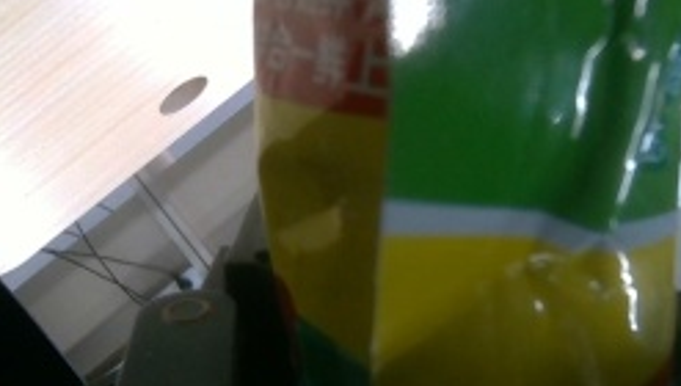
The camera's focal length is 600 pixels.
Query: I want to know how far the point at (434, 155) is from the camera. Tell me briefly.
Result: Roughly 0.05 meters from the viewpoint.
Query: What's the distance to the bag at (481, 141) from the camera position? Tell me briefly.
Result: About 0.05 meters from the camera.
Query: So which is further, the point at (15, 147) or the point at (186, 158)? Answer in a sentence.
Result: The point at (186, 158) is farther.
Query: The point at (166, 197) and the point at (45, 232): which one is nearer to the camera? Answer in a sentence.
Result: The point at (45, 232) is in front.
